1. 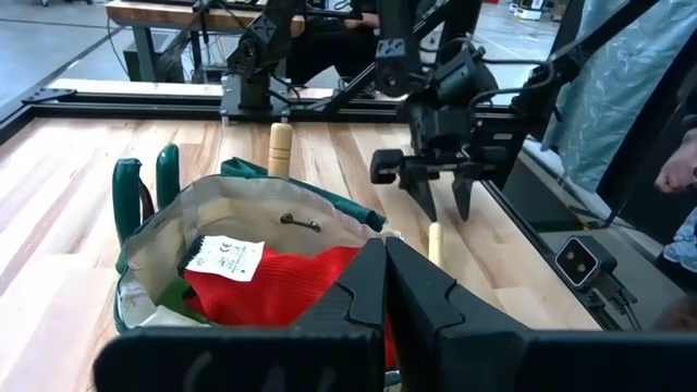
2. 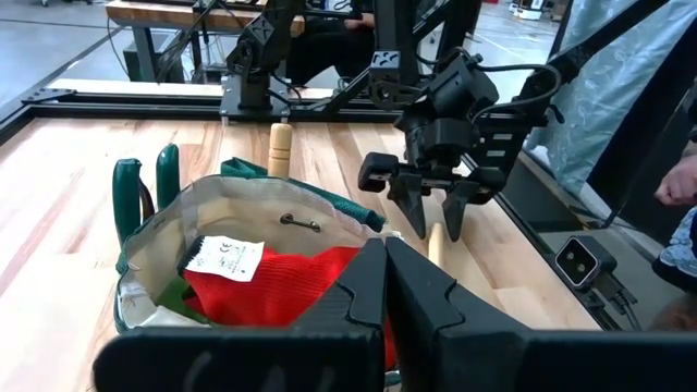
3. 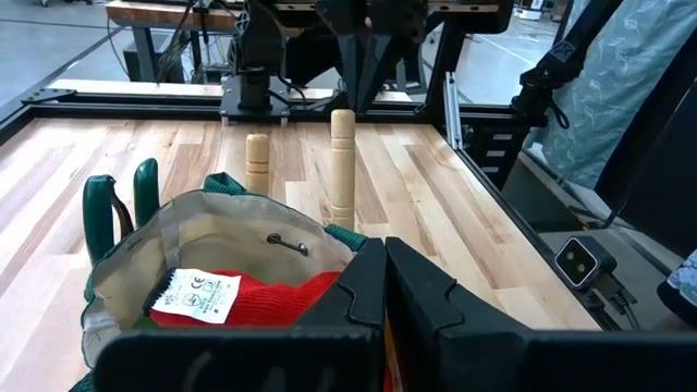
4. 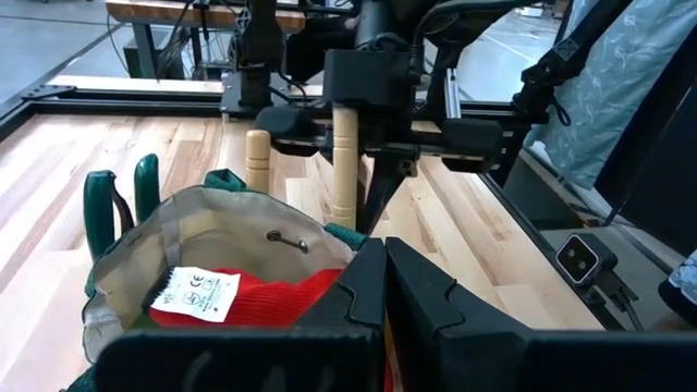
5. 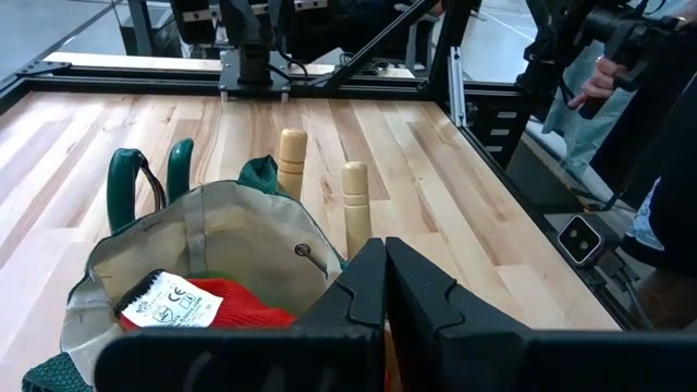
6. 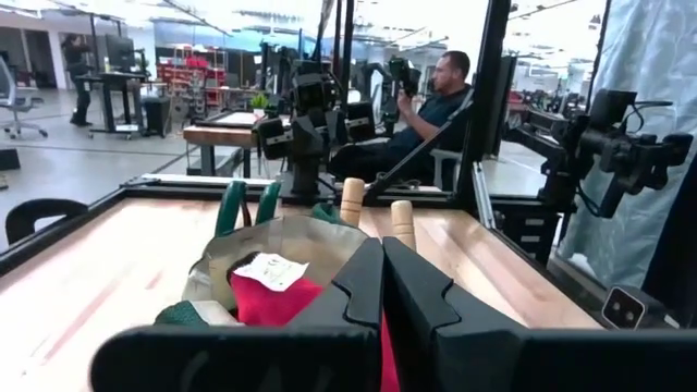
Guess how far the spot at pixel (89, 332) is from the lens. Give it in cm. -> 35
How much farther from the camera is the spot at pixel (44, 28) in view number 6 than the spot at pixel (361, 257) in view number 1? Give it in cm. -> 431
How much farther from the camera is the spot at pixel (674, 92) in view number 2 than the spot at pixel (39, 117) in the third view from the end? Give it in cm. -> 106
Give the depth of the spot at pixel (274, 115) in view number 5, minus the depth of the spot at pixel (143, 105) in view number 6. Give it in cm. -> -393
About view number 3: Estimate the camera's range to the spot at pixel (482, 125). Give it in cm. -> 78
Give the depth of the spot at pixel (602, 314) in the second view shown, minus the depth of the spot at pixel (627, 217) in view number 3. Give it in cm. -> -167
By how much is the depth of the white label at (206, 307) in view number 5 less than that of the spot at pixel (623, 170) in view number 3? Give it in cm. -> 185
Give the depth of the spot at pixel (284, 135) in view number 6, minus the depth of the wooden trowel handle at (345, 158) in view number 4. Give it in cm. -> 32
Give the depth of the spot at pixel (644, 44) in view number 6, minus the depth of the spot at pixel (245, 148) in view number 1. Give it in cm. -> 129
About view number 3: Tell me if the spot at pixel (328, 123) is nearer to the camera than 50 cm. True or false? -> False
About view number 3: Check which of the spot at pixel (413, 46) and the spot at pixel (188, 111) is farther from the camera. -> spot at pixel (188, 111)
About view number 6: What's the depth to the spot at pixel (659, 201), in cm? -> 181
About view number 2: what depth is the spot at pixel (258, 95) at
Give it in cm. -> 65
